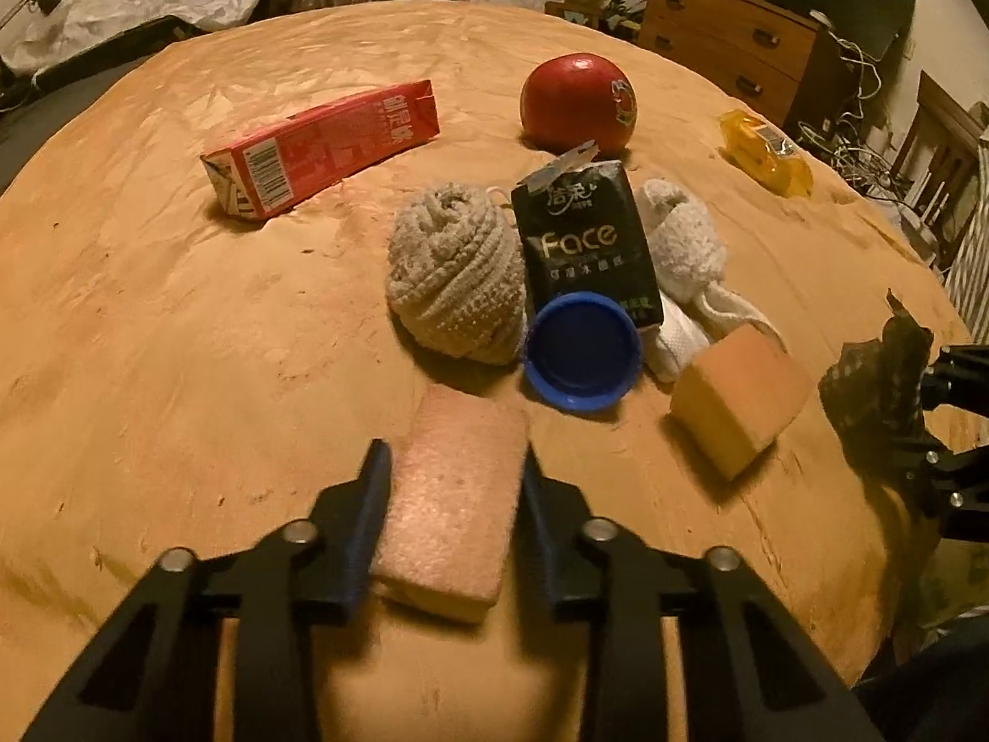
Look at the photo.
closer: the round tan table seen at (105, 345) or the red carton:
the round tan table
the grey sock ball seen at (456, 282) aperture needed:
4.3 cm
Distance (the black tissue pack seen at (585, 234), the yellow wrapper seen at (767, 154)):
25.5 cm
farther from lens, the red ball seen at (578, 100) or the white sock:
the red ball
depth to the blue lid:
13.2 cm
